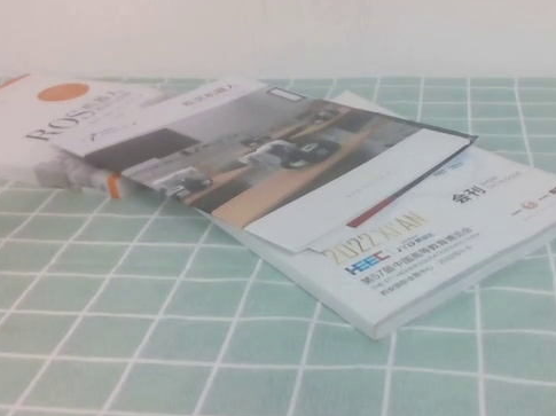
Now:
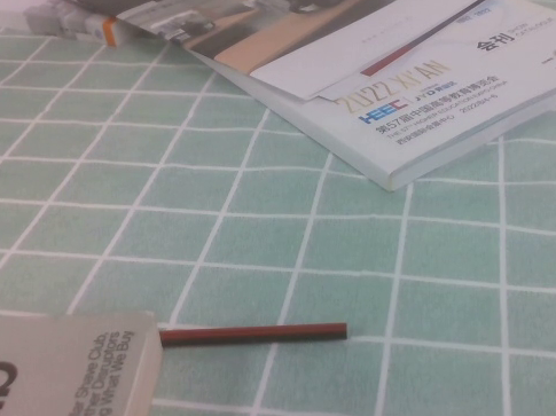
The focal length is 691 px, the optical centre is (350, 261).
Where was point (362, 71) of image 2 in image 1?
[348, 223]
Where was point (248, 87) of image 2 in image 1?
[242, 239]
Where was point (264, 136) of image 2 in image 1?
[257, 286]
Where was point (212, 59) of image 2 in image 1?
[209, 213]
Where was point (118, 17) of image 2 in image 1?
[123, 174]
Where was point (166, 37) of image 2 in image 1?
[167, 193]
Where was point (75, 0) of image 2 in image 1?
[82, 157]
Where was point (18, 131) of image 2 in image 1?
[25, 284]
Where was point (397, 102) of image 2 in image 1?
[380, 253]
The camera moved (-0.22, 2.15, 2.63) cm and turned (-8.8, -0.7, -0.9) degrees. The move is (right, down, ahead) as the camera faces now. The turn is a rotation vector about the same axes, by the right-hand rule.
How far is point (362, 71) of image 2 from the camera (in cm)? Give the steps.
Match in image 1: (348, 223)
Lens distortion: small
Without the rotation = (348, 223) rotated by (8.8, 0.7, 0.9) degrees = (358, 115)
Parallax in y = 115 − 71 = 44 px
Pixels from centre = 115 − 261 = -146 px
Depth = (focal length × move down − pixels from centre × move ahead) / parallax = (691 × 2.15 − (-146) × 2.63) / 44 = (1485.65 − (-383.98)) / 44 = 1869.63 / 44 = 42.5 cm
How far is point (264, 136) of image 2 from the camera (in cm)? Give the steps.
Match in image 1: (257, 286)
Lens distortion: small
Without the rotation = (257, 286) rotated by (8.8, 0.7, 0.9) degrees = (265, 178)
Parallax in y = 178 − 136 = 42 px
Pixels from centre = 178 − 261 = -83 px
Depth = (focal length × move down − pixels from centre × move ahead) / parallax = (691 × 2.15 − (-83) × 2.63) / 42 = (1485.65 − (-218.29)) / 42 = 1703.94 / 42 = 40.6 cm
